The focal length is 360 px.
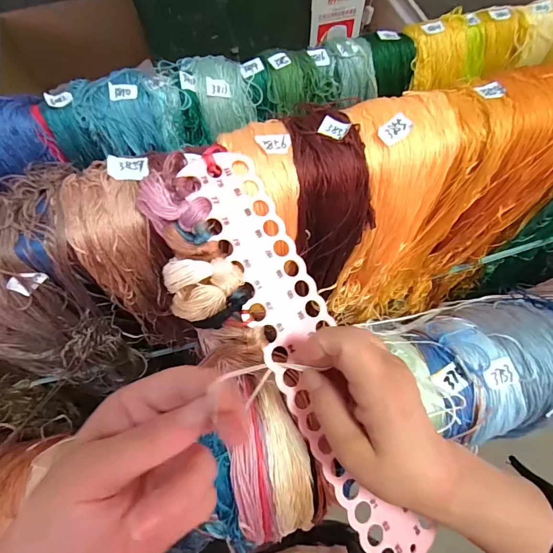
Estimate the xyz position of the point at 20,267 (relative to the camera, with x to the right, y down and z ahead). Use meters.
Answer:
(-0.177, -0.006, 0.251)

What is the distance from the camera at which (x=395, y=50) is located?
0.43 metres

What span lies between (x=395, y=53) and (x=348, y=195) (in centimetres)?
27.1

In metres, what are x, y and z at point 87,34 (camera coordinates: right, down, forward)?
(-0.585, -0.750, 1.126)

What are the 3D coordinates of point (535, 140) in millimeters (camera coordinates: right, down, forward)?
(208, -109, 292)

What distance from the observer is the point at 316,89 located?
0.42 m

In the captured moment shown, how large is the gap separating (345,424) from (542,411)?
169 millimetres

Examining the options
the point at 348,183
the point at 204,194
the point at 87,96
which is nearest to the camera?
the point at 204,194

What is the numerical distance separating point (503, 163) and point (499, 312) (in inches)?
4.96

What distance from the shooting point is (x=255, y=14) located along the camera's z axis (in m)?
0.78

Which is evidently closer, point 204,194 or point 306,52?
point 204,194

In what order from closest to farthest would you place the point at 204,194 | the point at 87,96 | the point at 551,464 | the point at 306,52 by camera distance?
the point at 204,194
the point at 87,96
the point at 306,52
the point at 551,464

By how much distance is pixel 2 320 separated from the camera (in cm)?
26.9

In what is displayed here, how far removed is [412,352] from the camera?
274 mm

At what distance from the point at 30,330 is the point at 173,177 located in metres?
0.18

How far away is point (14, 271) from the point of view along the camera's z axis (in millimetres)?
250

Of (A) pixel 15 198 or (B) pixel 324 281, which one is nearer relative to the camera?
(A) pixel 15 198

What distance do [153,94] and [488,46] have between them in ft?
1.34

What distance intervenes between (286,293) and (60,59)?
4.242 ft

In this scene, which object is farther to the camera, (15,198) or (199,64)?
(199,64)

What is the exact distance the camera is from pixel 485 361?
257 mm

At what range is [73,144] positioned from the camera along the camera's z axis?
0.39m

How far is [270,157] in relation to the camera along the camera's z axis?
258 millimetres
